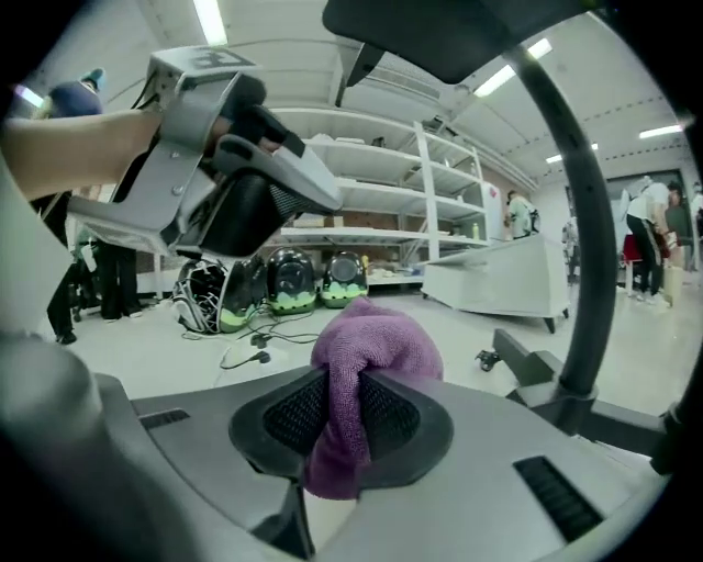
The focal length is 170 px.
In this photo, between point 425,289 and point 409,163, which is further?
point 409,163

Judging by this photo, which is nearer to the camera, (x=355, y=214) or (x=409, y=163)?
(x=409, y=163)

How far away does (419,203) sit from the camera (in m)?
1.690

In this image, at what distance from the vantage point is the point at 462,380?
33.4 cm

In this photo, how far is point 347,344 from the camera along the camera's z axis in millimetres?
96

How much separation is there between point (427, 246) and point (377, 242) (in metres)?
0.818

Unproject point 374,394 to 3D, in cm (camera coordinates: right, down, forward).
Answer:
(1.4, 6.0, 7.9)

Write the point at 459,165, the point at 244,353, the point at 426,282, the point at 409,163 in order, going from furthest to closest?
1. the point at 459,165
2. the point at 409,163
3. the point at 426,282
4. the point at 244,353

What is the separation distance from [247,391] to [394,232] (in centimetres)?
155.5

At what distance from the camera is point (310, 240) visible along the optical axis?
180.1 centimetres

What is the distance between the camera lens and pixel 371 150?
1343 mm

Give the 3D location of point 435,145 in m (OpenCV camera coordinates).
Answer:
(1.116, -1.753, 1.617)

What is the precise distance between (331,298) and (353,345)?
1005 mm

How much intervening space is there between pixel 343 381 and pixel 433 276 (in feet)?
4.327

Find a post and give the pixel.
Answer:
(582, 274)

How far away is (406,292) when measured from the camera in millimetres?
1775

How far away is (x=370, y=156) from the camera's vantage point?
1444 millimetres

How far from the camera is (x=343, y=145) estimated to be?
127.4cm
